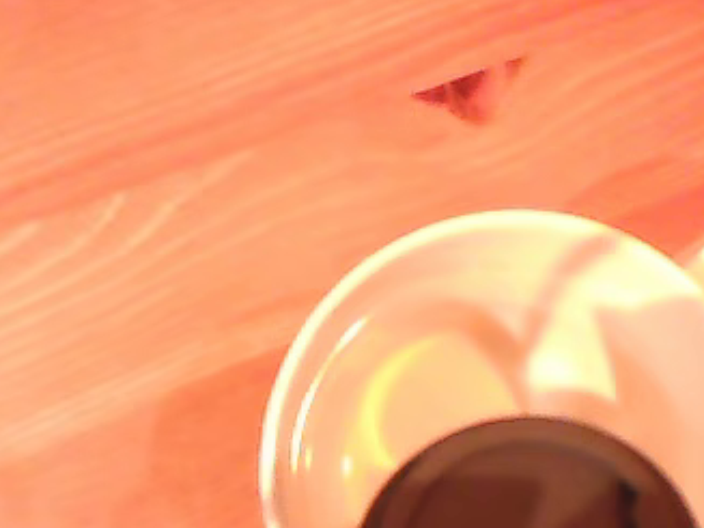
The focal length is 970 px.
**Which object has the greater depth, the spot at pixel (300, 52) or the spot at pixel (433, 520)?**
The spot at pixel (300, 52).

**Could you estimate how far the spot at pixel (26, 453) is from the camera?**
22.5 cm.

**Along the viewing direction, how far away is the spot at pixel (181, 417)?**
22.7 cm.

